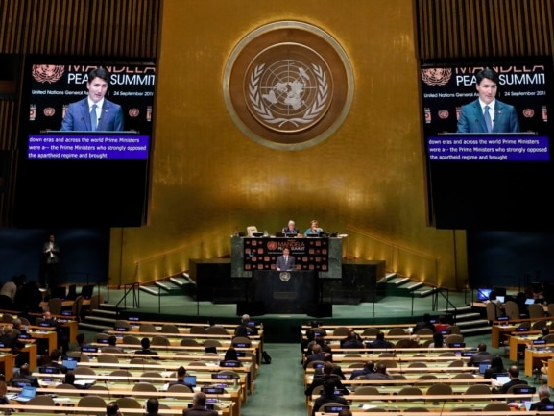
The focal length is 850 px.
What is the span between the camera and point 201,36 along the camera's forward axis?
25.0 meters

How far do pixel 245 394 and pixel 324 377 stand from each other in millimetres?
1926

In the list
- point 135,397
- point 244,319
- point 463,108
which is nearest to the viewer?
point 135,397

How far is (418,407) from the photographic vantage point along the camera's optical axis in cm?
1021

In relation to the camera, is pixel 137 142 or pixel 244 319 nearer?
pixel 244 319

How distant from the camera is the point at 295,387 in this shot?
15.3 meters

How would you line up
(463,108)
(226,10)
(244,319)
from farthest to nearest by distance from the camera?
1. (226,10)
2. (463,108)
3. (244,319)

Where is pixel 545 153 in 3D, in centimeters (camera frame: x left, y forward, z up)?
(-652, 2066, 133)

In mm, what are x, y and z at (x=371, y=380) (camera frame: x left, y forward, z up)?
(-1312, 11886, -2409)

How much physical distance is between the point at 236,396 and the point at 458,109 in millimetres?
11753

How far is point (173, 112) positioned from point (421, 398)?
15.9 metres

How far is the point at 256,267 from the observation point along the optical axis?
21.8 meters

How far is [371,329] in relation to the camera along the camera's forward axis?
1705cm

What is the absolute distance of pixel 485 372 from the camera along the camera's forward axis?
12869 millimetres

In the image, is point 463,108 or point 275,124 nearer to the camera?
point 463,108

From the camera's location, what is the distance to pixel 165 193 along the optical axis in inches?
987

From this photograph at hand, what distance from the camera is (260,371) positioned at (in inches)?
657

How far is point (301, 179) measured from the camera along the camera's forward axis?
83.2ft

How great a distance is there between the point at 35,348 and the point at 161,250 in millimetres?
9158

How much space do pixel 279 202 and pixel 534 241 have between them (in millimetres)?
7437

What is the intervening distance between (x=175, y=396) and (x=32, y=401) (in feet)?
5.73

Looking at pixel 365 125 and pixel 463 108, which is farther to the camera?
pixel 365 125

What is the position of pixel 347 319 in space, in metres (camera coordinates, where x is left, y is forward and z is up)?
(-1.62, 19.72, -2.57)
